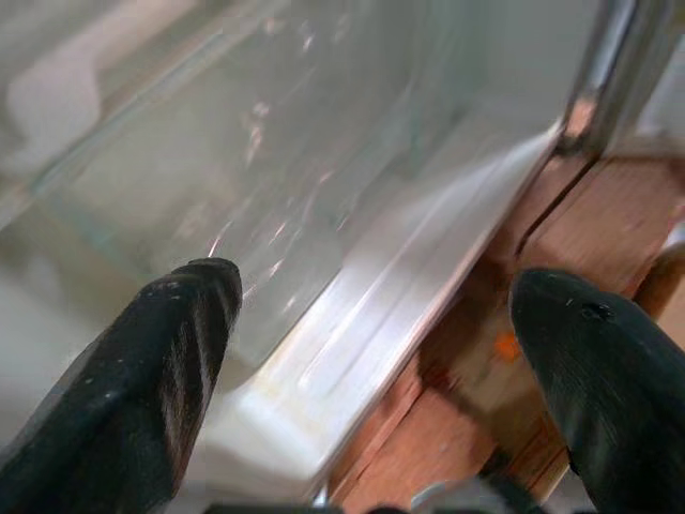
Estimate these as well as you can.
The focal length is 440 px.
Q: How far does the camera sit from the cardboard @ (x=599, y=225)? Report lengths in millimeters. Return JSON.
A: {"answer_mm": 409}
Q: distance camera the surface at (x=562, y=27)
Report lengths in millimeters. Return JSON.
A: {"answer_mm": 346}
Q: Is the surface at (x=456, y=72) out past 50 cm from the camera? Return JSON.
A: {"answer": false}
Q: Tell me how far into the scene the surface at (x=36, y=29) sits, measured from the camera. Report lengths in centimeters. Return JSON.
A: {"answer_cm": 11.5}
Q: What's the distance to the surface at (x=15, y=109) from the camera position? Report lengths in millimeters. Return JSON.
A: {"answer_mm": 121}
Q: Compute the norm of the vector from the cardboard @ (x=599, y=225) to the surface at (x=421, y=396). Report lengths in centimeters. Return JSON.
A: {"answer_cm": 25.1}
